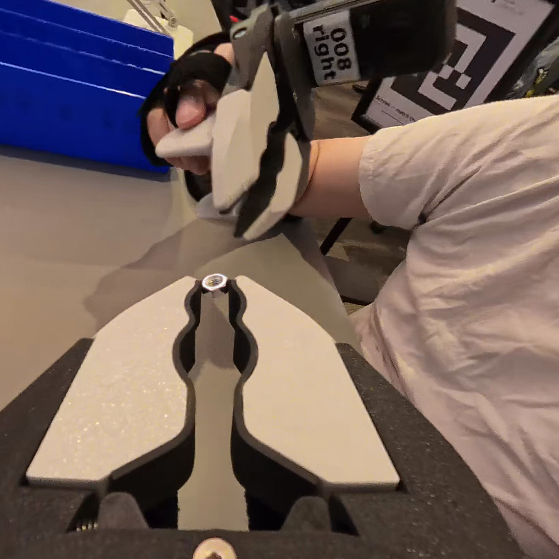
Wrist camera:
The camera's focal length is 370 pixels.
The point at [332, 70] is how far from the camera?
About 255 mm from the camera.

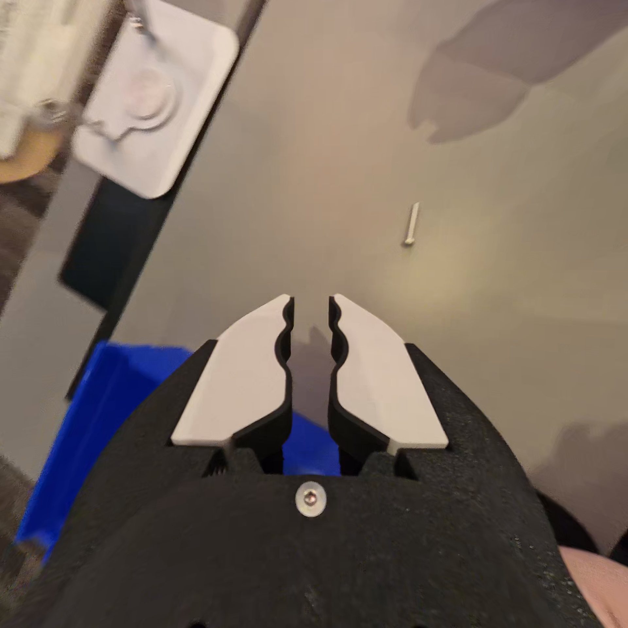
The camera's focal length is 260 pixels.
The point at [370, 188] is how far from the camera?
About 289 mm from the camera.

